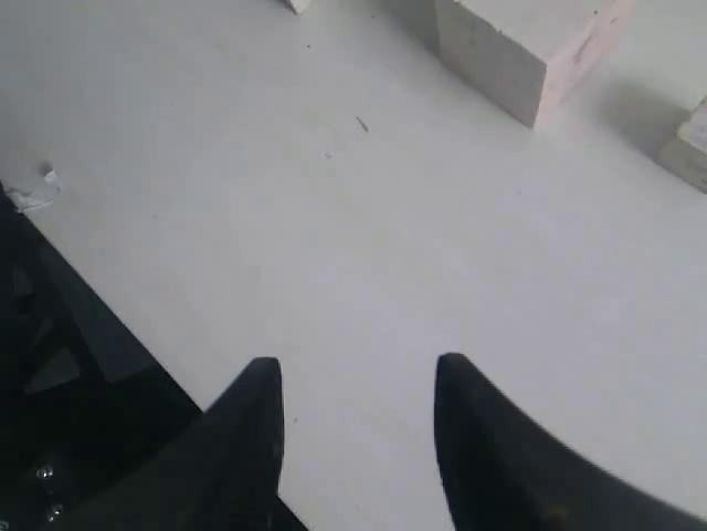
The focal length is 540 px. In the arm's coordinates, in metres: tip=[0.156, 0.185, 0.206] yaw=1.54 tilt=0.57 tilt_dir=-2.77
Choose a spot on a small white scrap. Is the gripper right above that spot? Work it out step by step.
Small white scrap: pixel (28, 201)
Spot straight below the gripper: (435, 359)
Gap right in the picture: about -0.318 m
Gap up in the picture: about 0.115 m
Picture right, in the arm's axes = (cos(yaw), sin(yaw)) = (cos(1.54), sin(1.54)) = (0.031, 1.000)
Picture up, in the arm's axes = (-sin(yaw), cos(yaw)) = (-1.000, 0.031)
Move = gap right * picture right + gap up * picture up = -0.318 * (0.031, 1.000) + 0.115 * (-1.000, 0.031) = (-0.125, -0.314) m
Goal = tip + move = (0.156, 0.185) + (-0.125, -0.314) = (0.031, -0.129) m
Length of the move = sqrt((-0.125)^2 + (-0.314)^2) = 0.338 m
Lined up (within 0.02 m)? 0.338 >= 0.02, so no
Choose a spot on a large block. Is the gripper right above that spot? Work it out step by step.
Large block: pixel (524, 52)
Spot straight below the gripper: (435, 359)
Gap right in the picture: about 0.053 m
Gap up in the picture: about 0.162 m
Picture right, in the arm's axes = (cos(yaw), sin(yaw)) = (cos(1.54), sin(1.54)) = (0.031, 1.000)
Picture up, in the arm's axes = (-sin(yaw), cos(yaw)) = (-1.000, 0.031)
Move = gap right * picture right + gap up * picture up = 0.053 * (0.031, 1.000) + 0.162 * (-1.000, 0.031) = (-0.160, 0.058) m
Goal = tip + move = (0.156, 0.185) + (-0.160, 0.058) = (-0.004, 0.243) m
Length of the move = sqrt((-0.160)^2 + 0.058^2) = 0.170 m
Lined up (within 0.02 m)? 0.170 >= 0.02, so no
